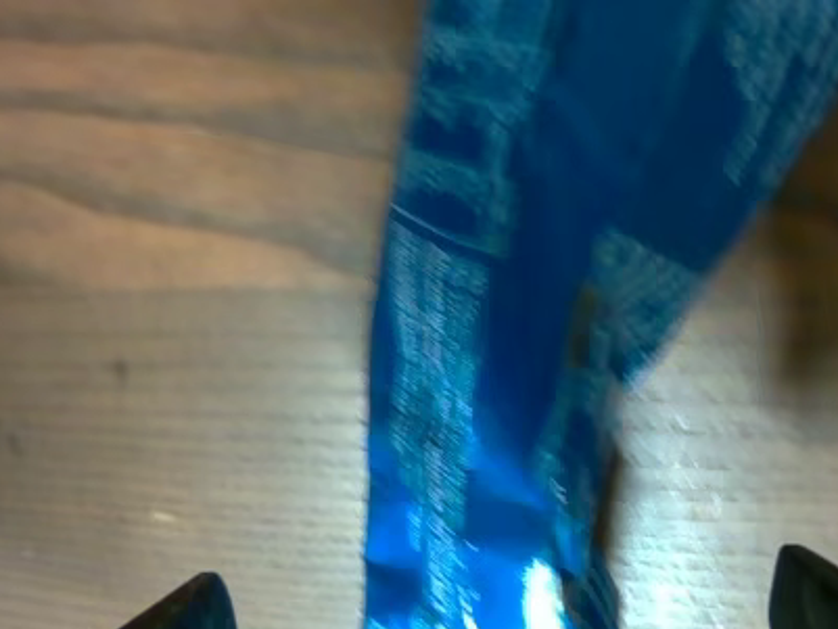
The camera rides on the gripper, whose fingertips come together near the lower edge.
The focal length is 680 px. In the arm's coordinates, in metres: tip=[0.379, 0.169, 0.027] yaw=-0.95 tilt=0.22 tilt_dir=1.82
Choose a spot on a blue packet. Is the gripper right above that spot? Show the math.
Blue packet: at (617, 115)
Going straight down, the gripper lands at: (492, 587)
Error right in the picture ≈ 0.013 m
Error up in the picture ≈ 0.067 m
Picture right, in the arm's axes = (cos(yaw), sin(yaw)) = (cos(-0.95), sin(-0.95)) = (0.582, -0.813)
Picture up, in the arm's axes = (-sin(yaw), cos(yaw)) = (0.813, 0.582)
Move = error right · picture right + error up · picture up = 0.013 · (0.582, -0.813) + 0.067 · (0.813, 0.582) = (0.062, 0.028) m
New position = tip + move = (0.379, 0.169) + (0.062, 0.028) = (0.441, 0.197) m
Distance to move = √(0.062² + 0.028²) = 0.068 m
Lined up (within 0.02 m)? 0.068 ≥ 0.02, so no
